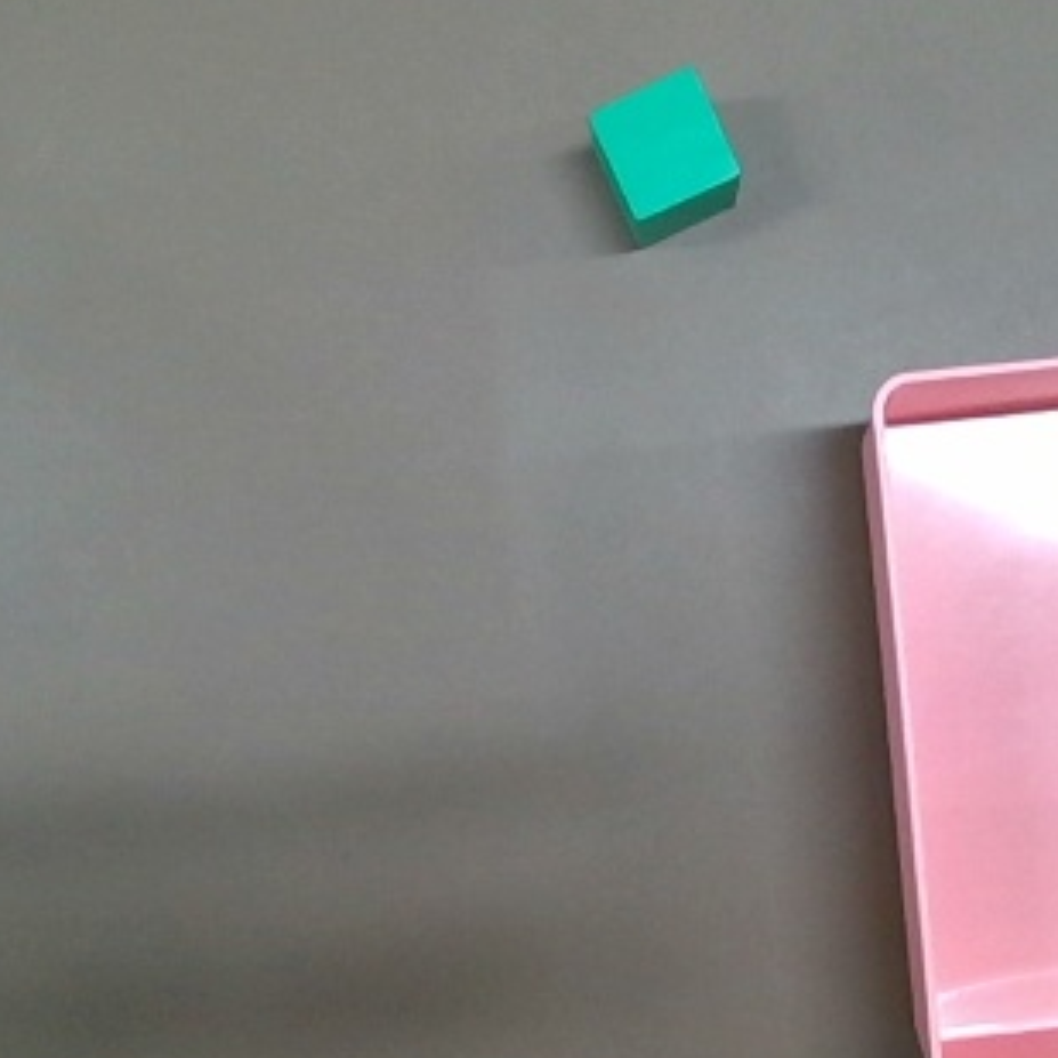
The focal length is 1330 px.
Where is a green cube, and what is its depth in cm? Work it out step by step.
Position in the image: (662, 138)
Endpoints: (636, 89), (695, 220)
Span in the image = sqrt((695 - 636)^2 + (220 - 89)^2) = 144 px
Real span: about 5.7 cm
Distance from the camera = focal length * real span / span in the image = 1330 * 5.7 / 144 = 52.6 cm
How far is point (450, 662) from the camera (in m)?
0.62
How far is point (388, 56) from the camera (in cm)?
58.3
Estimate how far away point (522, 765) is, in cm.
63.0
